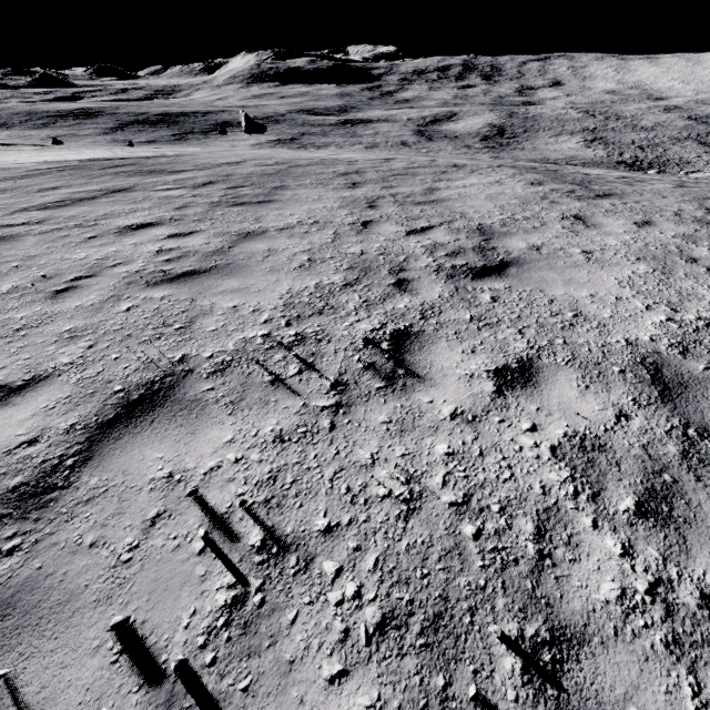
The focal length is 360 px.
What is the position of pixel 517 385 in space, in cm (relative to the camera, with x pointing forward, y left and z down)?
(284, -130, 24)

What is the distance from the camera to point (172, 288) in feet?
14.3

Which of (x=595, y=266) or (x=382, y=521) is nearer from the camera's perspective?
(x=382, y=521)

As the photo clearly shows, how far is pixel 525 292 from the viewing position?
4254 mm

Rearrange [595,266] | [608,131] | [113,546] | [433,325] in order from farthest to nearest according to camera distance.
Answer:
[608,131], [595,266], [433,325], [113,546]

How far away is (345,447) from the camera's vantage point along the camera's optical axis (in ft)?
7.67

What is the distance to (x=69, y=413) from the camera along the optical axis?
8.60 ft

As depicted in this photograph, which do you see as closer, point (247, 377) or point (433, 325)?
point (247, 377)

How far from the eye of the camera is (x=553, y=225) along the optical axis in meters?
6.49

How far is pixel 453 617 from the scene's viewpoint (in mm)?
1557

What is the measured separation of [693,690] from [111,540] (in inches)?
103

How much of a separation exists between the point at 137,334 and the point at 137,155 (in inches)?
747

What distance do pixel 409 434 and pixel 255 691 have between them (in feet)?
4.94

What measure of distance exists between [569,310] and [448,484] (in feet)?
9.21

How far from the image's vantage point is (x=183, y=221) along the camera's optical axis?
6820 millimetres

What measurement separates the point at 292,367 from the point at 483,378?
1.60 meters

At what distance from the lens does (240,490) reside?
208 centimetres

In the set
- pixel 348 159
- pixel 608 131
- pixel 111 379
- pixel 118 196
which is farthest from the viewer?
pixel 608 131

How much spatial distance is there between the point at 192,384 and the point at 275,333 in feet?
3.11

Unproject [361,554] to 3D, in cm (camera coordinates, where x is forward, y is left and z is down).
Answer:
(178, -3, 100)

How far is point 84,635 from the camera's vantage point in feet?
4.98

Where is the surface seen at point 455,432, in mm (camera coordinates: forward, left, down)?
(2441, -690, 530)
